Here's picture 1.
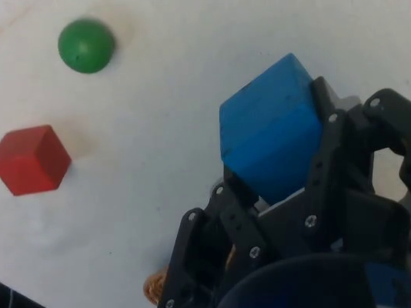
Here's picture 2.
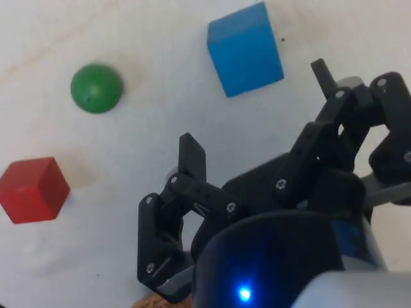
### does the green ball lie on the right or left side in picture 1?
left

